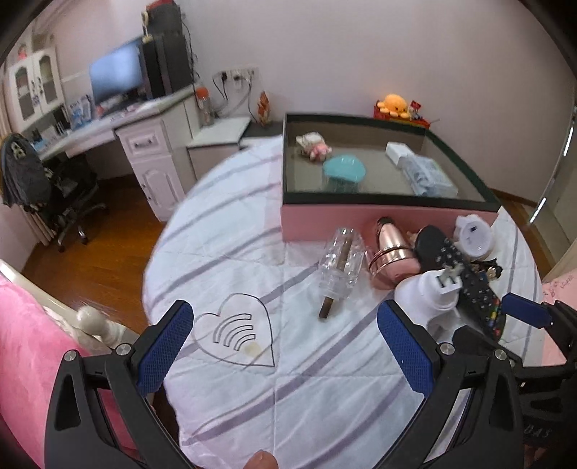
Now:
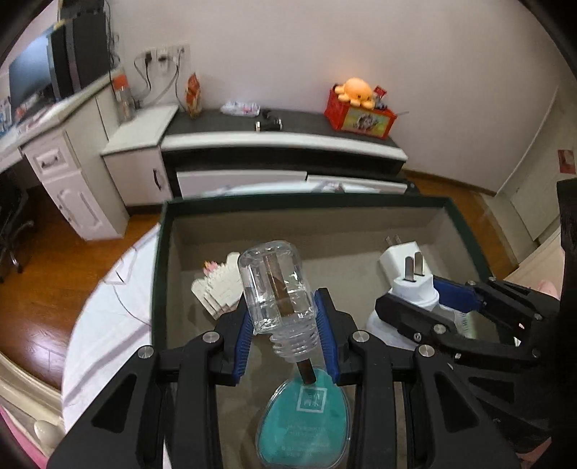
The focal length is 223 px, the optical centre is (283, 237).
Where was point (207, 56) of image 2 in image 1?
[273, 78]
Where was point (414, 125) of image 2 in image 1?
[450, 135]
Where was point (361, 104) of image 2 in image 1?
[398, 114]
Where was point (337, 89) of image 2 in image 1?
[379, 104]
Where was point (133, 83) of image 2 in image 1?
[212, 96]
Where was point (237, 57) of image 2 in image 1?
[297, 79]
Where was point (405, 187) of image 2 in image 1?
hidden
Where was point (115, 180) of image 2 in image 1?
[197, 170]
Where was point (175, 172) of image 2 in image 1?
hidden
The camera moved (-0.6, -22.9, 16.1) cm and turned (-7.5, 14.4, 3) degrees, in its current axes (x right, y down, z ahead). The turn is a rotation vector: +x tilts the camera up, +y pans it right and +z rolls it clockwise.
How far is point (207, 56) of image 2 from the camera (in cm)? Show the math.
Same point in image 1: (273, 78)
Lens distortion: too large to triangulate
Depth ≈ 74.6 cm
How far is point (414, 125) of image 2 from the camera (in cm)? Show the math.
Same point in image 1: (450, 135)
Lens distortion: too large to triangulate
Depth ≈ 120.4 cm
